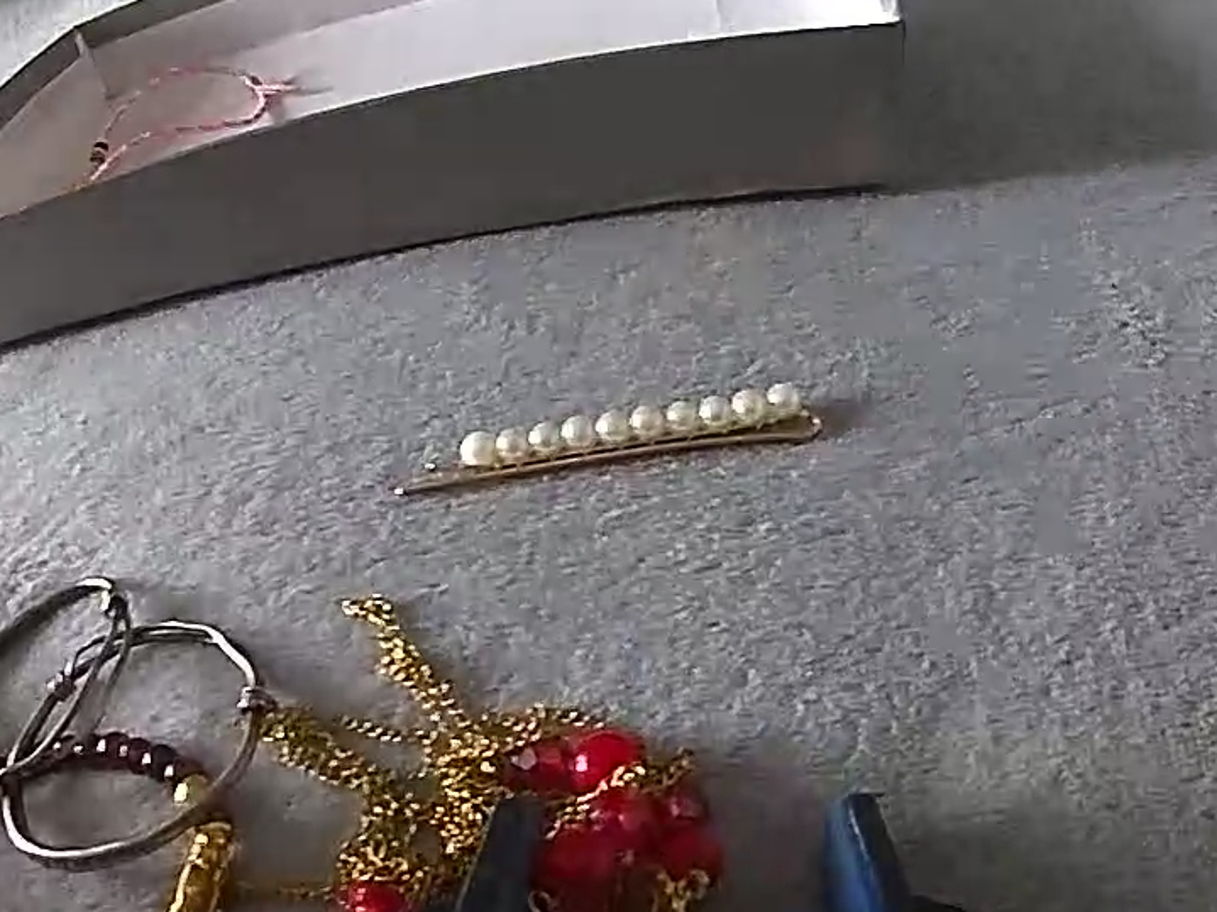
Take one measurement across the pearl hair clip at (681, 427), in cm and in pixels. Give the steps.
Actual span: about 5.8 cm
Endpoints: (459, 458), (809, 410)
Apparent span = sqrt((809 - 459)^2 + (458 - 410)^2) = 353 px
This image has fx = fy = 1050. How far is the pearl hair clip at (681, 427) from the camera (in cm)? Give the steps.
Distance from the camera = focal length * actual span / apparent span = 1050 * 5.8 / 353 = 17.3 cm
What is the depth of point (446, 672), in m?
0.15
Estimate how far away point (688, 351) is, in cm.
18.2
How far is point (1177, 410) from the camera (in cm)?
15.6
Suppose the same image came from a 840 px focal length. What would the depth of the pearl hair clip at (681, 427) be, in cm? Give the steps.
Distance from the camera = focal length * actual span / apparent span = 840 * 5.8 / 353 = 13.8 cm
